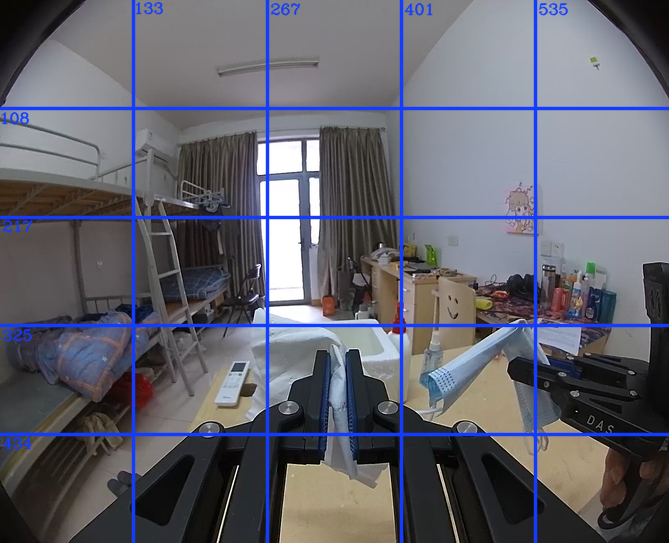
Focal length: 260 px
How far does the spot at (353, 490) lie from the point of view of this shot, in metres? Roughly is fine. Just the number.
0.3
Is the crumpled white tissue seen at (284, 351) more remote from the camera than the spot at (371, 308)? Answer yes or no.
No
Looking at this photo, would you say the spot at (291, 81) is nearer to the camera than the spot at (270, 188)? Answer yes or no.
Yes
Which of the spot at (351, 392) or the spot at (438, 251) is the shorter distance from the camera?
spot at (351, 392)
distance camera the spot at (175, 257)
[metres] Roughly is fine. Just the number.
1.7
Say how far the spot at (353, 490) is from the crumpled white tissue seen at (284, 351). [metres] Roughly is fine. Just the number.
0.3
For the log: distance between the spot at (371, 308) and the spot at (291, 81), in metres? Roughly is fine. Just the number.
3.0
